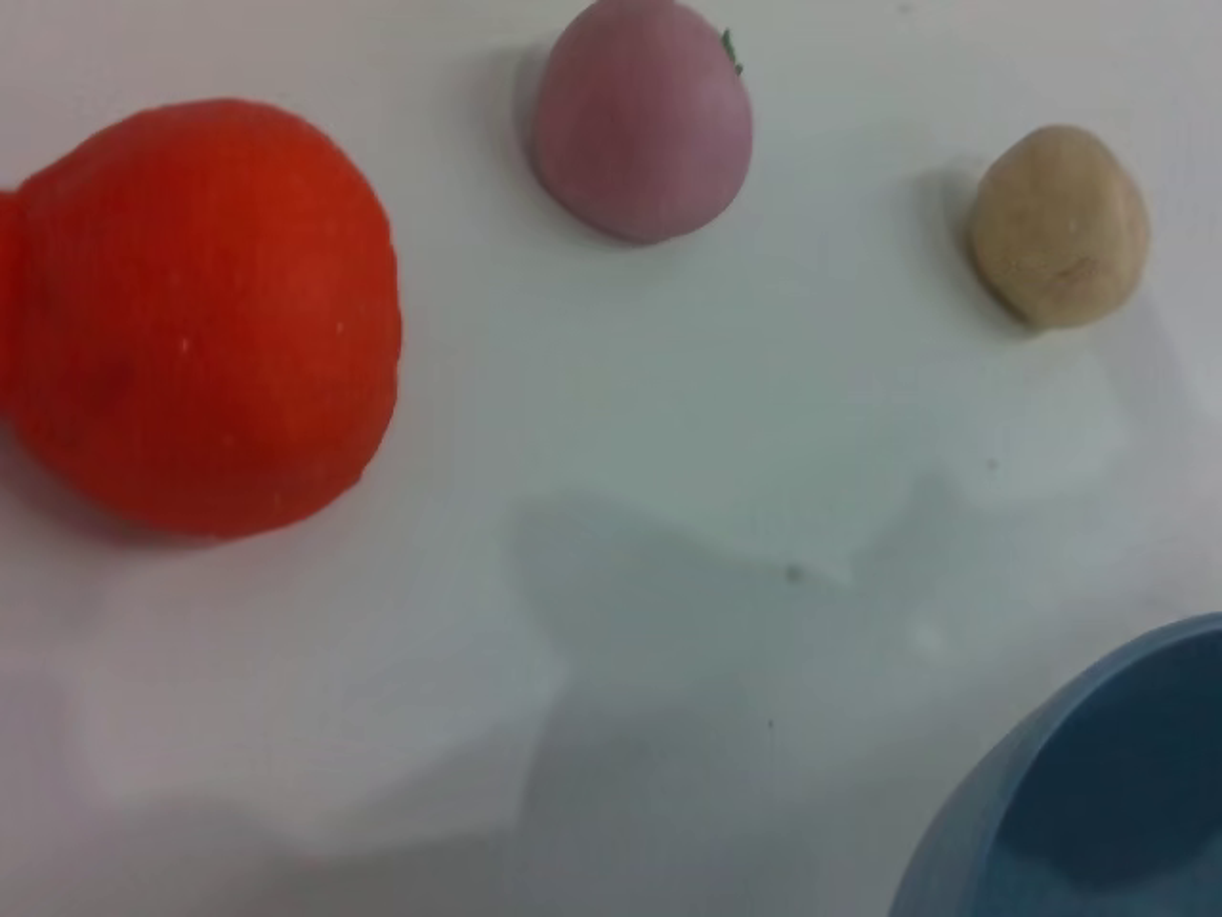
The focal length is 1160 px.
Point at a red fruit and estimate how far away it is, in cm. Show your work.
Location: (201, 333)
Opposite edges: (200, 104), (200, 533)
Size in the image = 533 − 104 = 429 px
Actual size ≈ 8.0 cm
Depth = focal length × actual size / size in the image = 1160 × 8.0 / 429 = 21.6 cm
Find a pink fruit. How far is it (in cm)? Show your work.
Location: (642, 115)
Opposite edges: (535, 121), (751, 121)
Size in the image = 751 − 535 = 216 px
Actual size ≈ 5.7 cm
Depth = focal length × actual size / size in the image = 1160 × 5.7 / 216 = 30.6 cm
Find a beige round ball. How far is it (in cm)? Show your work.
Location: (1058, 234)
Opposite edges: (997, 163), (1126, 299)
Size in the image = √((1126 − 997)² + (299 − 163)²) = 187 px
Actual size ≈ 6.0 cm
Depth = focal length × actual size / size in the image = 1160 × 6.0 / 187 = 37.2 cm
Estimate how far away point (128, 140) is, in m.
0.21
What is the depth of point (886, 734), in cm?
30.2
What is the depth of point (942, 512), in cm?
34.4
